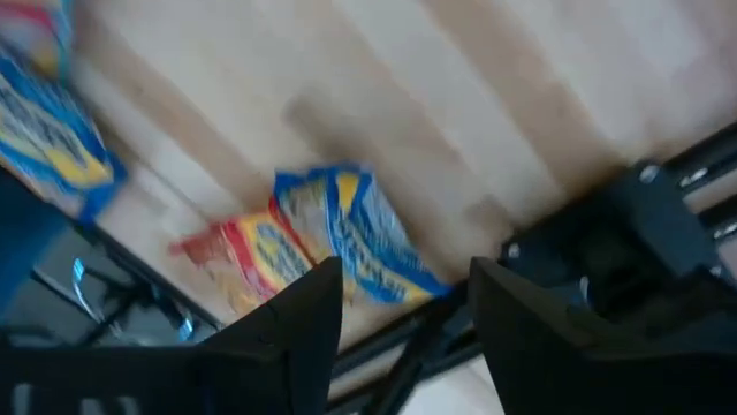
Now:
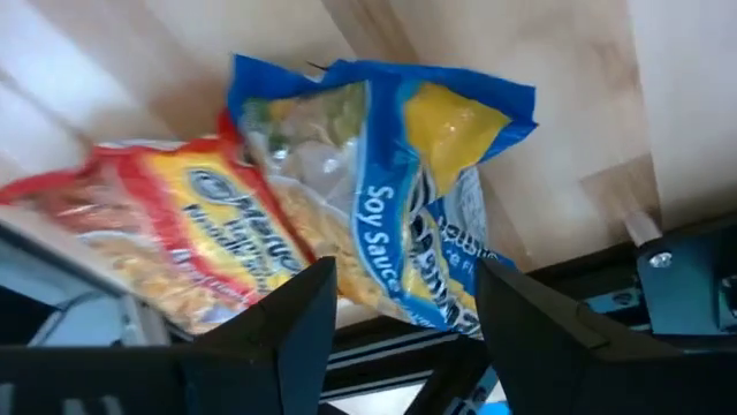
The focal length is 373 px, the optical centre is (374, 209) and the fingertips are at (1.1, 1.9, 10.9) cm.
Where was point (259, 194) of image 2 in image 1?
[289, 234]
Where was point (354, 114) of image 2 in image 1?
[321, 188]
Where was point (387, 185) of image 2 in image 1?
[337, 217]
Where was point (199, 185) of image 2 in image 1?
[262, 233]
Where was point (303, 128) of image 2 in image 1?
[303, 197]
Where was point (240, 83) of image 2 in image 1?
[278, 183]
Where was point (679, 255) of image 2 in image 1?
[525, 244]
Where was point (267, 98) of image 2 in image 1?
[289, 187]
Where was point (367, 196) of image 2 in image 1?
[332, 224]
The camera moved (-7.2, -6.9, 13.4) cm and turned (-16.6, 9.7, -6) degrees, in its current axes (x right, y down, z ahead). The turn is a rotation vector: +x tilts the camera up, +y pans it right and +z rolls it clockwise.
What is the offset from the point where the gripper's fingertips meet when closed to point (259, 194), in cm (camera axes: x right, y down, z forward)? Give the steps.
Match in image 1: (289, 234)
Lens distortion: small
Without the rotation = (289, 234) rotated by (16.6, -9.7, 6) degrees = (219, 109)
Parallax in y = 109 − 194 = -85 px
Pixels from centre = 109 − 209 = -100 px
Depth = (focal length × move down − pixels from centre × move ahead) ÷ parallax = (373 × (-6.9) − (-100) × 13.4) ÷ (-85) = (-2573.7 − (-1340)) ÷ (-85) = -1233.7 ÷ (-85) = 14.5 cm
Right of the camera = (x − centre x) × depth ÷ focal length = (259 − 374) × 14.5 ÷ 373 = -4.5 cm
Down from the camera = (y − centre y) × depth ÷ focal length = (194 − 209) × 14.5 ÷ 373 = -0.6 cm
From the fingertips = (right, down, depth) − fingertips = (-4.5, -0.6, 14.5) − (1.1, 1.9, 10.9) = (-5.6, -2.5, 3.6) cm
Would closing now pinch that exact spot? no
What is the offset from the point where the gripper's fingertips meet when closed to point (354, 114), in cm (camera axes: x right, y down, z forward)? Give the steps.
Match in image 1: (321, 188)
Lens distortion: small
Without the rotation = (321, 188) rotated by (16.6, -9.7, 6) degrees = (257, 61)
Parallax in x = 257 − 354 = -97 px
Pixels from centre = 257 − 374 = -117 px
Depth = (focal length × move right − pixels from centre × move ahead) ÷ parallax = (373 × (-7.2) − (-117) × 13.4) ÷ (-97) = (-2685.6 − (-1567.8)) ÷ (-97) = -1117.8 ÷ (-97) = 11.5 cm
Right of the camera = (x − centre x) × depth ÷ focal length = (354 − 374) × 11.5 ÷ 373 = -0.6 cm
Down from the camera = (y − centre y) × depth ÷ focal length = (114 − 209) × 11.5 ÷ 373 = -2.9 cm
From the fingertips = (right, down, depth) − fingertips = (-0.6, -2.9, 11.5) − (1.1, 1.9, 10.9) = (-1.7, -4.8, 0.6) cm
Would closing now pinch that exact spot? no
